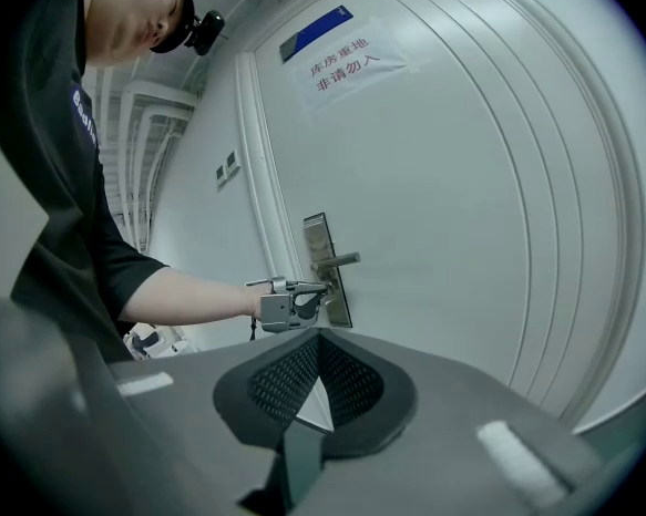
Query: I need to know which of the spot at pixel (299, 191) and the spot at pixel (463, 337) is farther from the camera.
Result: the spot at pixel (299, 191)
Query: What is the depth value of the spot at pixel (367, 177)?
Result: about 35.6 cm
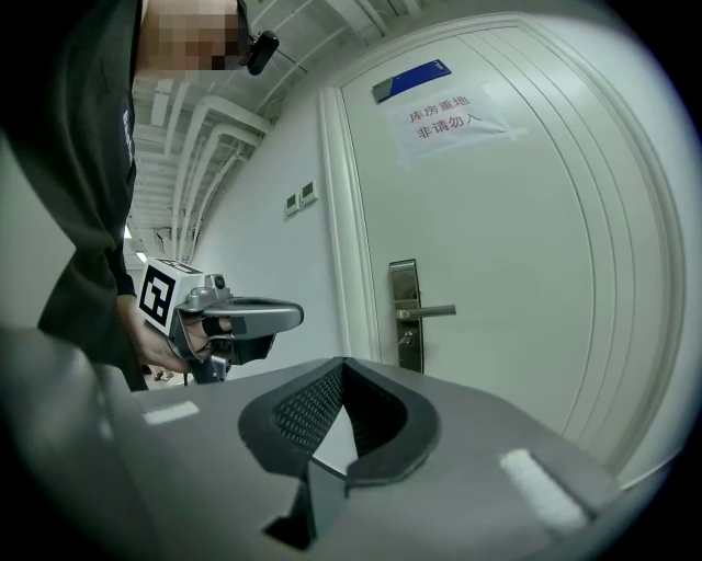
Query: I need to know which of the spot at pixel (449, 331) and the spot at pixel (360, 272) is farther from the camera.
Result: the spot at pixel (360, 272)
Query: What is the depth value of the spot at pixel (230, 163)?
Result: about 103.9 cm
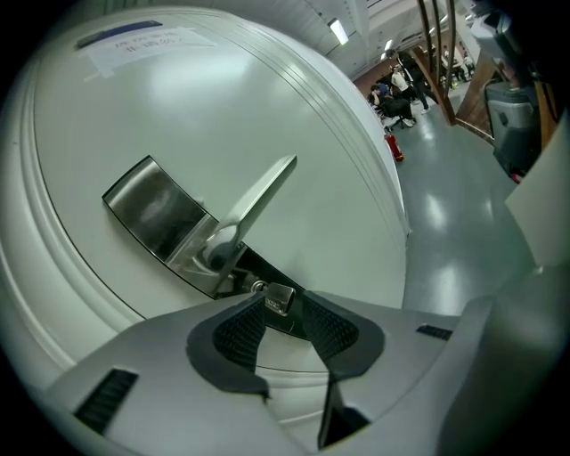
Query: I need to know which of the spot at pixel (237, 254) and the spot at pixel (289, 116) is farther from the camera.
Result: the spot at pixel (289, 116)
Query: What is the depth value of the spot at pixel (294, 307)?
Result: about 16.9 cm
